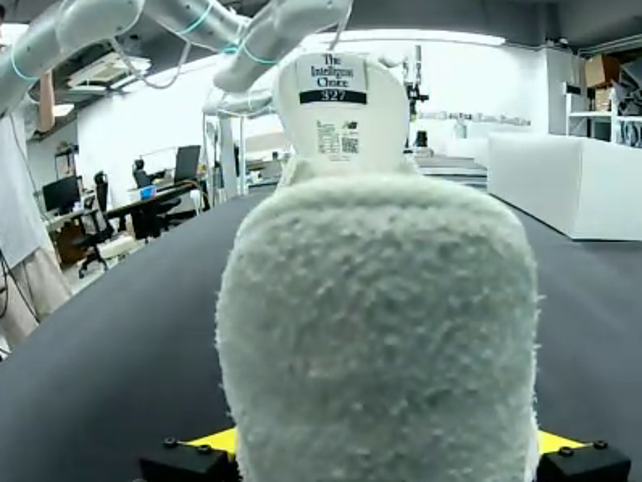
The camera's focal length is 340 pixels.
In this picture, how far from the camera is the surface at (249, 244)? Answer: 5.8cm
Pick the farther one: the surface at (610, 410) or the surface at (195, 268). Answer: The surface at (195, 268)
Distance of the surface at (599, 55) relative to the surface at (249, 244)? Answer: 530.8cm
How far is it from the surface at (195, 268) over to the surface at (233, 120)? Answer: 186.0cm
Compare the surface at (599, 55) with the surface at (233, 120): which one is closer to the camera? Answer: The surface at (233, 120)
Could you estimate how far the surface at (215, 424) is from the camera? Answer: 14.8cm
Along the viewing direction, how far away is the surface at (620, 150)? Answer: 30.5cm
